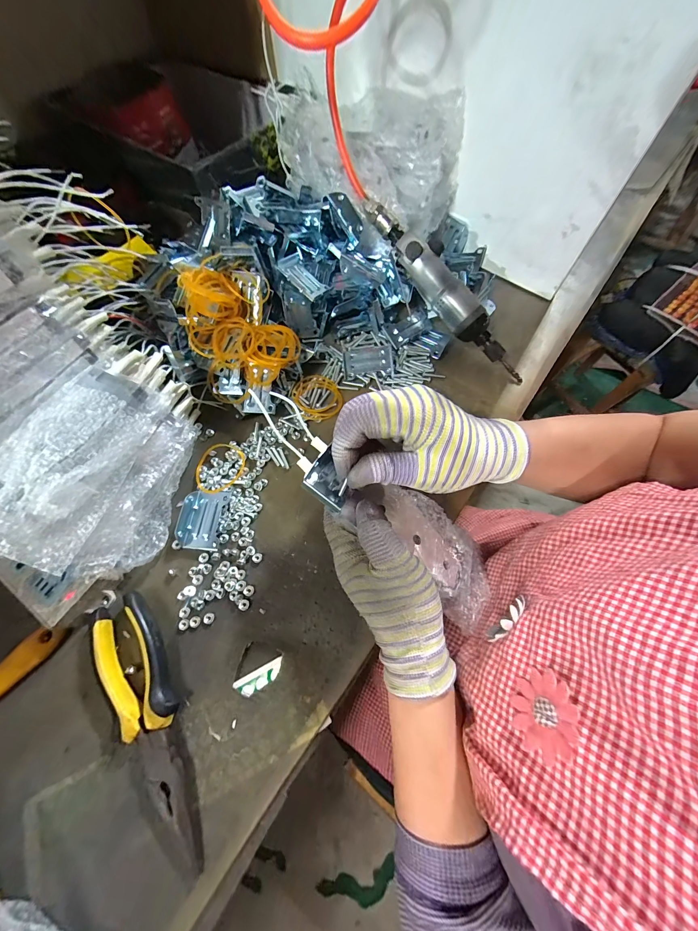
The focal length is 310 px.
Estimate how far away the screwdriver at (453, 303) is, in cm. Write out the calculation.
Opposite edges: (365, 201), (520, 383)
Real span across the line of sight ≈ 28.3 cm
Apparent span = sqrt((520 - 365)^2 + (383 - 201)^2) = 239 px
Distance = focal length * real span / apparent span = 310 * 28.3 / 239 = 36.7 cm
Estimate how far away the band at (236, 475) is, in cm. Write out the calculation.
Opposite edges: (195, 468), (245, 468)
Real span across the line of sight ≈ 5.3 cm
Apparent span = 245 - 195 = 50 px
Distance = focal length * real span / apparent span = 310 * 5.3 / 50 = 32.9 cm
